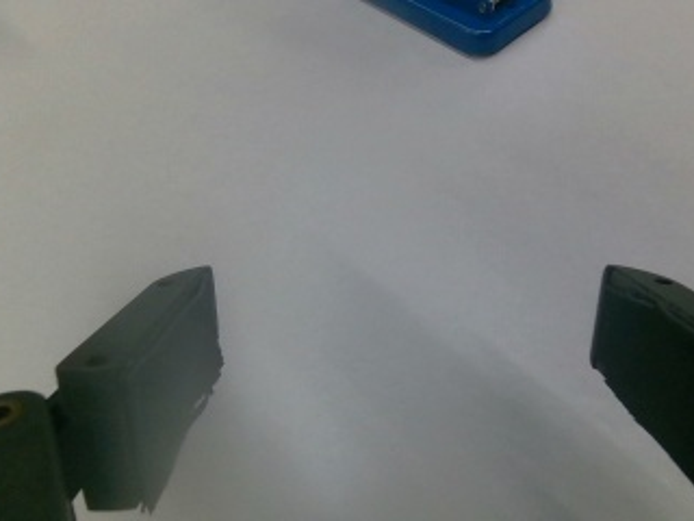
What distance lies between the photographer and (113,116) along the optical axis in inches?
8.23

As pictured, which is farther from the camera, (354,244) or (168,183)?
(168,183)

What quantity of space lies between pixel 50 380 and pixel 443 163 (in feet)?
0.488

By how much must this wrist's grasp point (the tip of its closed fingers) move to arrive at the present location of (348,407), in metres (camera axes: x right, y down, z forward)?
(-0.012, 0.035, 0.022)

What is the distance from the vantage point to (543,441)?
122 mm

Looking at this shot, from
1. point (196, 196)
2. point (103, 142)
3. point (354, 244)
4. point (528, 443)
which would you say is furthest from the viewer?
point (103, 142)

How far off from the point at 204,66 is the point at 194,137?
0.044m

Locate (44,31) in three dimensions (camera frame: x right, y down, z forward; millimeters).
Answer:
(-159, -120, 250)

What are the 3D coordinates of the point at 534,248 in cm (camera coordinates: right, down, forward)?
(6.0, -0.4, 14.9)

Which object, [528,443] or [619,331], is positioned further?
[528,443]

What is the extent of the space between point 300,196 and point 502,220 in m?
0.071

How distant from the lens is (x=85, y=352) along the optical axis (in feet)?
0.220

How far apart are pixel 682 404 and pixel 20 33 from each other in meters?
0.323

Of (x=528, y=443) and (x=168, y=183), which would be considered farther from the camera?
(x=168, y=183)

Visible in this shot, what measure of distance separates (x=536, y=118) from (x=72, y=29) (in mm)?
235

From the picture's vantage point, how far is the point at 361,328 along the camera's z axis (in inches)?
5.71

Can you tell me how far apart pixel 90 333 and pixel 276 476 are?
7.9 centimetres

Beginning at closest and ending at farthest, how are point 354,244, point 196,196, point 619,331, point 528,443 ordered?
point 619,331, point 528,443, point 354,244, point 196,196

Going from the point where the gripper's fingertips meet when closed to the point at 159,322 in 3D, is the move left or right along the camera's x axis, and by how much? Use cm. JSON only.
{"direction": "left", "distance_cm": 4.2}

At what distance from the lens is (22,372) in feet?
0.508

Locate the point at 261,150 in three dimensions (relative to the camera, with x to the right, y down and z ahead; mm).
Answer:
(-34, -43, 187)

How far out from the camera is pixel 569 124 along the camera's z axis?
17.1 cm

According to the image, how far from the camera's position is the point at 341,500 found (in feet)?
0.404

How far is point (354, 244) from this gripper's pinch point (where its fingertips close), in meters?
0.050

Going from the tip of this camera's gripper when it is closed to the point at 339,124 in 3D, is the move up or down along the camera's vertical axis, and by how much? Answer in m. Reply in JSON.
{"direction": "up", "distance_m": 0.060}

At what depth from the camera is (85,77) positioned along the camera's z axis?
22.6 cm

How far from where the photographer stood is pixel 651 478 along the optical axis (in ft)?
0.375
